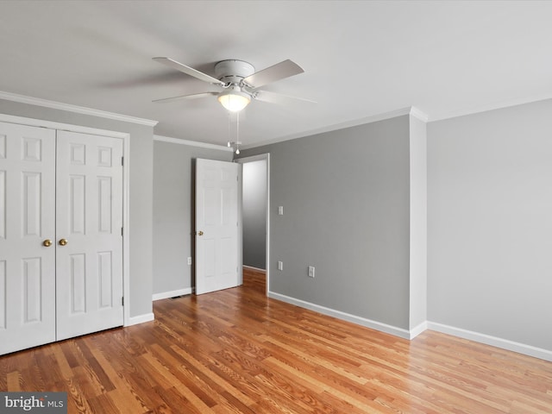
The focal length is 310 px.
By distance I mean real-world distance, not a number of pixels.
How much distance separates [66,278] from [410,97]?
376 cm

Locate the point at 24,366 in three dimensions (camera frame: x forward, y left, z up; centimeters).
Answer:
(258, 209, -133)

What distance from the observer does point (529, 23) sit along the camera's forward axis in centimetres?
168

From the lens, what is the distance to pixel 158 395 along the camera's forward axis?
220cm

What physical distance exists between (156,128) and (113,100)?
108cm

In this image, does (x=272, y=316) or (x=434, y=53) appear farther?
(x=272, y=316)

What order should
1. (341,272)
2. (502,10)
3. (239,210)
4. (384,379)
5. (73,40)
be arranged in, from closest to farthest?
(502,10) < (73,40) < (384,379) < (341,272) < (239,210)

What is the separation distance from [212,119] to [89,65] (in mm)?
1472

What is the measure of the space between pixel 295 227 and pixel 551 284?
273 centimetres

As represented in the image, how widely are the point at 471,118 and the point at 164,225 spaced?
4028 millimetres

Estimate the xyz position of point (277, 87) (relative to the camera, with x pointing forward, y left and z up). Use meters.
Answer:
(2.59, -0.01, 1.00)

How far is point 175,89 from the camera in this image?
2607mm

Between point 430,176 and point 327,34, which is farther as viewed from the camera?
point 430,176

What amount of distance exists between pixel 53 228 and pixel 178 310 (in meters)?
1.74

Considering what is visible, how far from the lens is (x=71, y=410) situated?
202 cm

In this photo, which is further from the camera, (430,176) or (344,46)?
(430,176)

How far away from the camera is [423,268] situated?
3.44m

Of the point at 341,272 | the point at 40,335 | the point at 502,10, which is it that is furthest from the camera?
the point at 341,272

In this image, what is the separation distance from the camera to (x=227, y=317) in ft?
12.3

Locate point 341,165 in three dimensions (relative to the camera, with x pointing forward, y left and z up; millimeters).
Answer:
(3801, -800, 514)

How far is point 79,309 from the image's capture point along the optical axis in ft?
10.4

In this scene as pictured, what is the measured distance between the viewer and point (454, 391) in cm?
228

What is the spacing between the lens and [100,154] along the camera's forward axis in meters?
3.31
